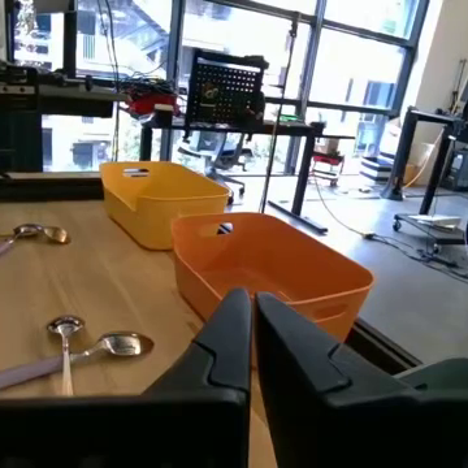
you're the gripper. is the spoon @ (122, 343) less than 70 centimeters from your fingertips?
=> yes
